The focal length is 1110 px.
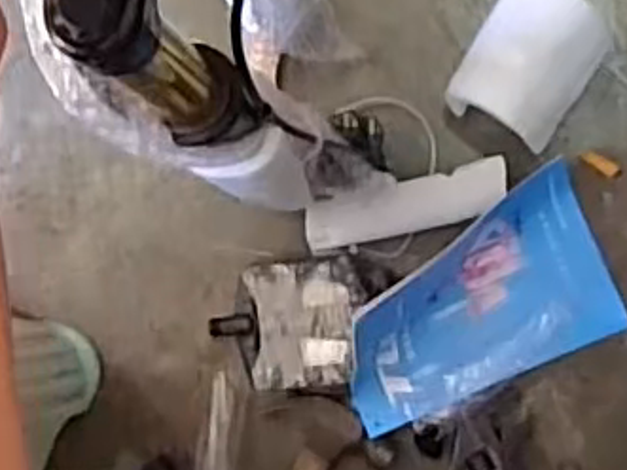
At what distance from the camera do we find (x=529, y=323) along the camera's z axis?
0.798 meters

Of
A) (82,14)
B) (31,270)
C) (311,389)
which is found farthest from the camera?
(31,270)

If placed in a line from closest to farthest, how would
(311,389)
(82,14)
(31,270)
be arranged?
(82,14) → (311,389) → (31,270)

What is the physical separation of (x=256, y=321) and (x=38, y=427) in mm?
187

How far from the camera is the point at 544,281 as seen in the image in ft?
2.642

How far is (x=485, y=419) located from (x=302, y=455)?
138mm

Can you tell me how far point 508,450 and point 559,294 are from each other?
0.393ft

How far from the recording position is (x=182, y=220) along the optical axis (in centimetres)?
86.3

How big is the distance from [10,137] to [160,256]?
0.505 ft

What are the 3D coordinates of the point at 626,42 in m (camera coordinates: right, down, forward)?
(0.232, -0.142, 0.827)

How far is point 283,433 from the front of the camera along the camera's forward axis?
84.6 cm

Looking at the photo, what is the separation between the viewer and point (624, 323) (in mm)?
807

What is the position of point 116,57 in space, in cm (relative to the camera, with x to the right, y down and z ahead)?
(-7.1, -6.3, 40.0)

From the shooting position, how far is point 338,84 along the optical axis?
2.804 ft

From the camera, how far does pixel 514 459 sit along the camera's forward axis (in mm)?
807

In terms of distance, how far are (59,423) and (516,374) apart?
346 millimetres

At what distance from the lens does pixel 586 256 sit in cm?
81.0

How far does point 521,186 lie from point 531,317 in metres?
0.095

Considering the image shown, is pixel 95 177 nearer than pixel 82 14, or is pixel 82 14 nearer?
pixel 82 14

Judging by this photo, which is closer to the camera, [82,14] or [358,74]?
[82,14]

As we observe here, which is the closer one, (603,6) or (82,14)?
(82,14)

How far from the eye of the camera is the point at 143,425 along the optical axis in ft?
2.854

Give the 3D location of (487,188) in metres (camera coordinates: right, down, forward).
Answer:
(0.124, -0.033, 0.789)
